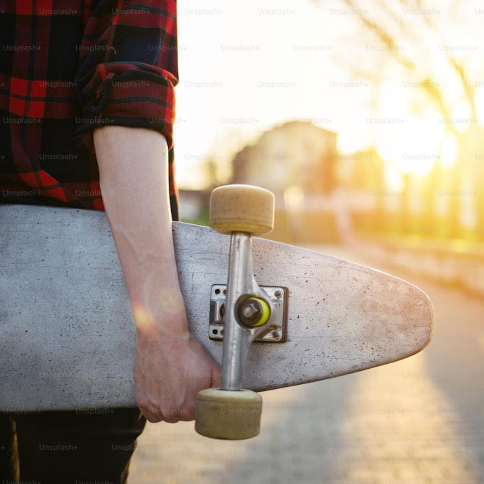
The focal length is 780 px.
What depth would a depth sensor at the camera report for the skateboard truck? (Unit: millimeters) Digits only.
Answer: 676
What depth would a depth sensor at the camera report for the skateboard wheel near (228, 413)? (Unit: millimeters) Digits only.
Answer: 639
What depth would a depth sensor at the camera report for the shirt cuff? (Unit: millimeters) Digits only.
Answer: 695
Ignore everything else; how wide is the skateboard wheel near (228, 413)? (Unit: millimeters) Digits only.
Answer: 54
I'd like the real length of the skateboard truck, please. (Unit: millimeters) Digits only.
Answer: 221
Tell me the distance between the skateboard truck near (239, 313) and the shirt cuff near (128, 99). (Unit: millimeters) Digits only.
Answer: 216
